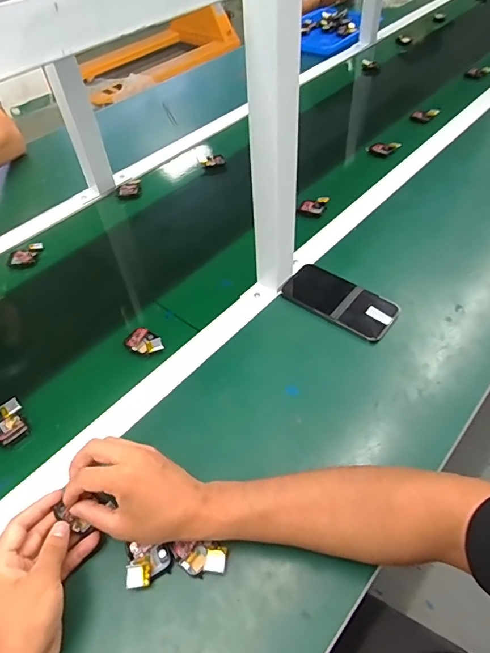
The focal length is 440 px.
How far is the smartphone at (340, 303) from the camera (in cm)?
62.5
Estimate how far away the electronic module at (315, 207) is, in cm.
77.4
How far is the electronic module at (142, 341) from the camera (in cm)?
59.7
